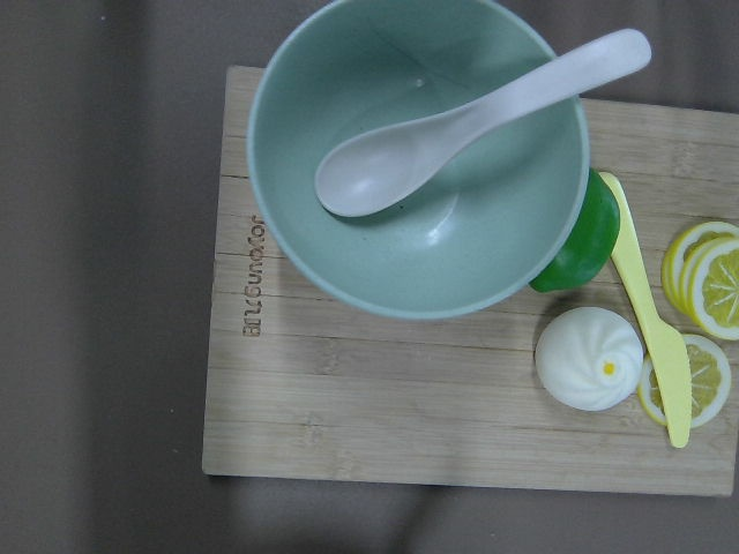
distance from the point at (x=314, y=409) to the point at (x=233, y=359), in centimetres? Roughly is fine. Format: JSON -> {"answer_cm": 6}
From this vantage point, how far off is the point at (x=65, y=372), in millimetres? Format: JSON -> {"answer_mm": 321}
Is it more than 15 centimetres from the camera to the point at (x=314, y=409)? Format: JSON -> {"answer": true}
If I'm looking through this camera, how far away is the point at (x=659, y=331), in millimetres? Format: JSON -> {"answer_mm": 321}
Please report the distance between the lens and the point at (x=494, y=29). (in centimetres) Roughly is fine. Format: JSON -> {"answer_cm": 22}
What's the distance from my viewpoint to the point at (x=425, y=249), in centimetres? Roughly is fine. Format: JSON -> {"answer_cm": 26}
